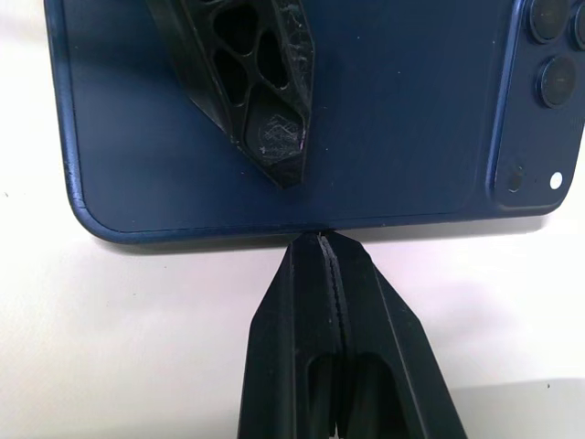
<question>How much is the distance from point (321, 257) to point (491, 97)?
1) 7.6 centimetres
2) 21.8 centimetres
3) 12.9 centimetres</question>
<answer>1</answer>
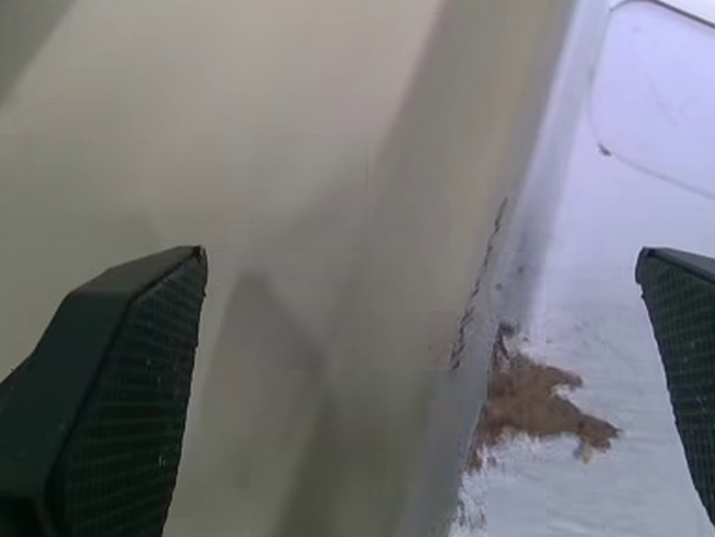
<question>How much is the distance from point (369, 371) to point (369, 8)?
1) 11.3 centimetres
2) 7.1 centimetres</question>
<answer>2</answer>
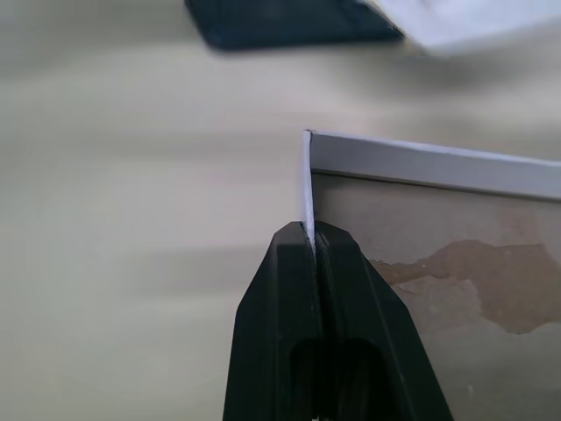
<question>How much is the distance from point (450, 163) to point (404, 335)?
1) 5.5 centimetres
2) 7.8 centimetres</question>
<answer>2</answer>
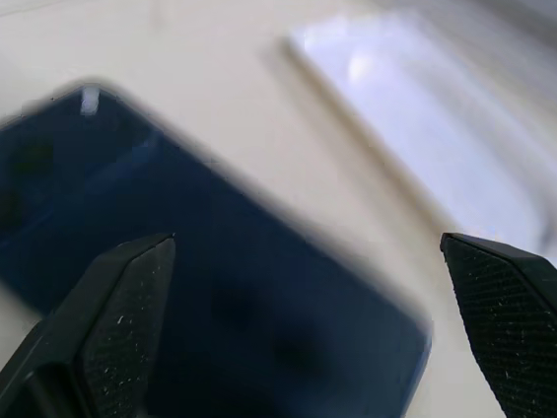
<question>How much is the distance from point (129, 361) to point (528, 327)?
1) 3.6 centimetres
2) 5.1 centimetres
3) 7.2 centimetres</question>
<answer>3</answer>
